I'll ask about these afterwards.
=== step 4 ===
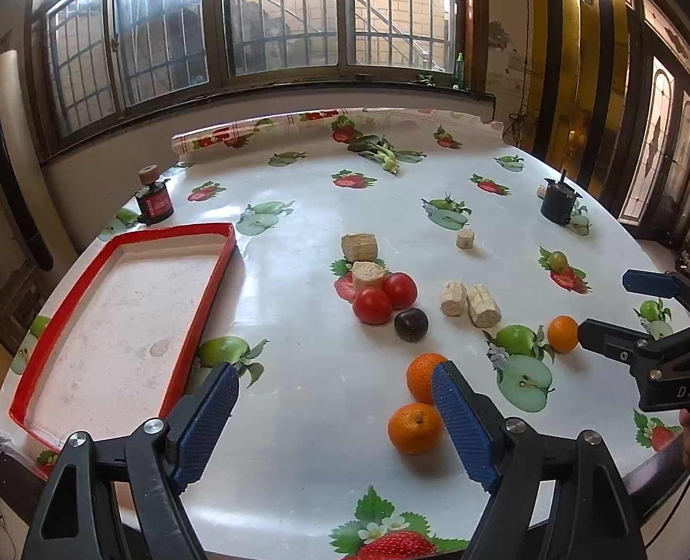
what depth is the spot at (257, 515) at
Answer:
~139 mm
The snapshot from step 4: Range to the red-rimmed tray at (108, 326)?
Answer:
~248 mm
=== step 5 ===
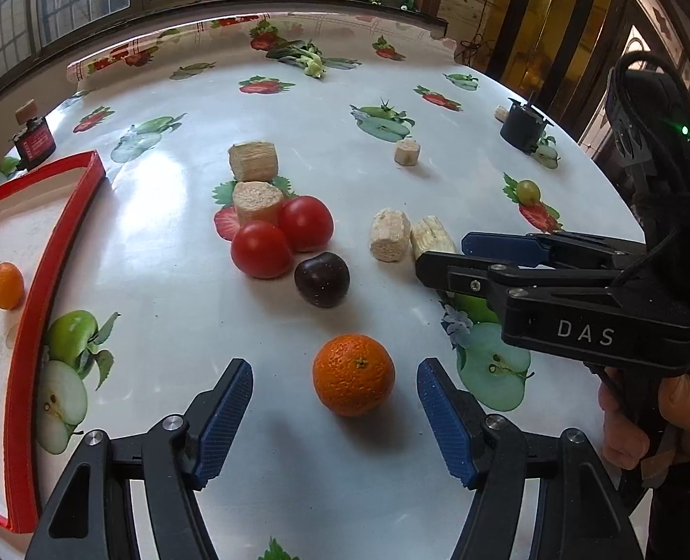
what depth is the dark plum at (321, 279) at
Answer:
~148 mm
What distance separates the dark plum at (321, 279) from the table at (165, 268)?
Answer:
~100 mm
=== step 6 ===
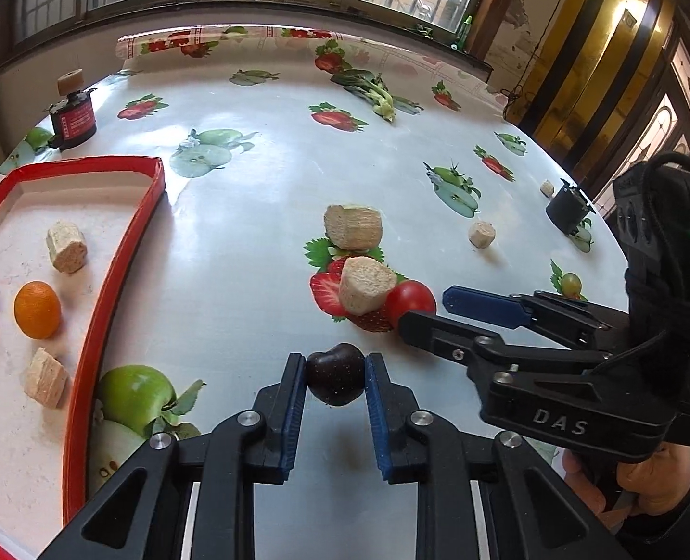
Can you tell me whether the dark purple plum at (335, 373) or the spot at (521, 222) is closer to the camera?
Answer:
the dark purple plum at (335, 373)
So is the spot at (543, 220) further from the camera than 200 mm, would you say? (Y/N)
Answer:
Y
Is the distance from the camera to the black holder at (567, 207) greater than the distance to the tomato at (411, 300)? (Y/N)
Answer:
Y
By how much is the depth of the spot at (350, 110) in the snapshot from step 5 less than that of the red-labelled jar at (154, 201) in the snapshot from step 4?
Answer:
89 mm
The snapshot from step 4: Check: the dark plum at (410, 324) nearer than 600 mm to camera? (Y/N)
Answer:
Y
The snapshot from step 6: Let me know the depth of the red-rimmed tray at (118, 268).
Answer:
~132 mm
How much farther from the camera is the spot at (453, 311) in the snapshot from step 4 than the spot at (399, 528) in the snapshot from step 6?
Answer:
147 mm
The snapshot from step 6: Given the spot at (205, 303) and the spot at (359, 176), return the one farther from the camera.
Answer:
the spot at (359, 176)
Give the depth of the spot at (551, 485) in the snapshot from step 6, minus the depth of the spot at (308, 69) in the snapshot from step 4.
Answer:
-1165 mm
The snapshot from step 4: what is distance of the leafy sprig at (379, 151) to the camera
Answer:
~568 mm
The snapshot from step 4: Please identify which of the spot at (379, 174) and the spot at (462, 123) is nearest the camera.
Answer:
the spot at (379, 174)
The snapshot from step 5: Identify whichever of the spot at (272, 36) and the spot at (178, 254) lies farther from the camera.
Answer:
the spot at (272, 36)
